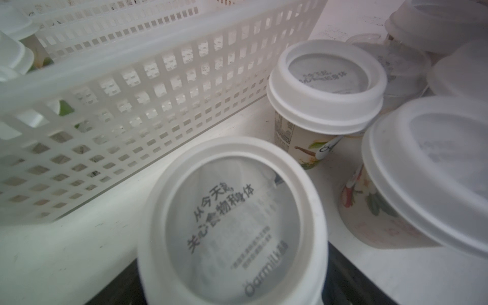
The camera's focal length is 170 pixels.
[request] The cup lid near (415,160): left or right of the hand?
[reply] I'm going with right.
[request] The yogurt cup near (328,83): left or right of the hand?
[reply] I'm going with right.
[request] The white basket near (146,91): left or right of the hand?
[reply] I'm going with left.
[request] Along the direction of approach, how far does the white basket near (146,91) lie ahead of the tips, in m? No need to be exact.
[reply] Still 0.04 m.
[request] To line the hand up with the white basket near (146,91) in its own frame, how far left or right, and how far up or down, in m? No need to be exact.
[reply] Go 0.06 m to the left and 0.07 m up.
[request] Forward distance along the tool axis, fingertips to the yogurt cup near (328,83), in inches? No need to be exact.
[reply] It's 2 in.
